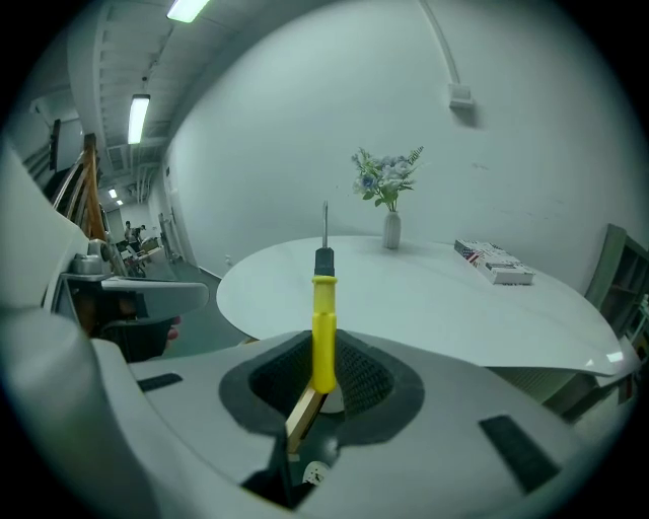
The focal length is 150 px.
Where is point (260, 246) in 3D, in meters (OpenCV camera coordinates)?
(-0.472, -0.084, 1.091)

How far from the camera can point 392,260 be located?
0.43m

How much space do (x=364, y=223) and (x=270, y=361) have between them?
0.67 m

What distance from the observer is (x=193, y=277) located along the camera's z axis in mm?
2000

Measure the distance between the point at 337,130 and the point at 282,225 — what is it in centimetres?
59.3

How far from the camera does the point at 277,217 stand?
905 millimetres

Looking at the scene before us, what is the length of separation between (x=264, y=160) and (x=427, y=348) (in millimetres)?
1075

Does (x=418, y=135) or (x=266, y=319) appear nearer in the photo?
(x=266, y=319)

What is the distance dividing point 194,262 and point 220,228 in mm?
1570

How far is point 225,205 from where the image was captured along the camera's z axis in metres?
1.15

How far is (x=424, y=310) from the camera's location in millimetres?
236

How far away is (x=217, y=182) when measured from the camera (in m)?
1.11

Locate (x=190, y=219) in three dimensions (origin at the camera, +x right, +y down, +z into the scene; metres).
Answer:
(-1.850, -0.536, 1.701)

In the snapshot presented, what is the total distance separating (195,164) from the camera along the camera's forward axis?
122.8cm

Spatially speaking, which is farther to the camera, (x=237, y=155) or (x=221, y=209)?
(x=221, y=209)

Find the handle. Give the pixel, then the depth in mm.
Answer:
(322, 334), 105 mm

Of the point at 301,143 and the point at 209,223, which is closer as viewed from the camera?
the point at 301,143

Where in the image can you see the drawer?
[301,412]

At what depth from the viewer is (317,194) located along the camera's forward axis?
72.4cm
